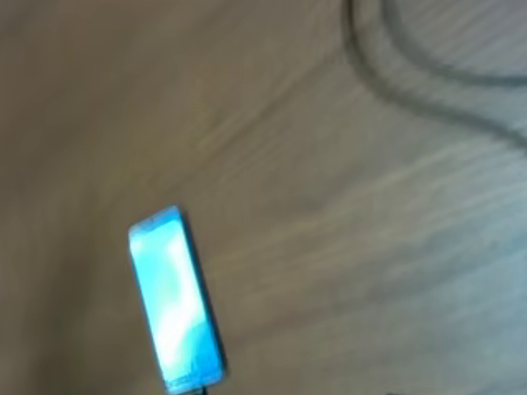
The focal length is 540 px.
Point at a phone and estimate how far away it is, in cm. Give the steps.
Location: (185, 338)
Edges: (151, 216), (198, 387)
Size in the image = √((198 − 151)² + (387 − 216)²) = 177 px
Actual size ≈ 17.1 cm
Distance = focal length × actual size ÷ size in the image = 540 × 17.1 ÷ 177 = 52.2 cm
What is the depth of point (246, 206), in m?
0.47
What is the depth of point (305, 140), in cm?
43.6
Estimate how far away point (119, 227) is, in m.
0.55
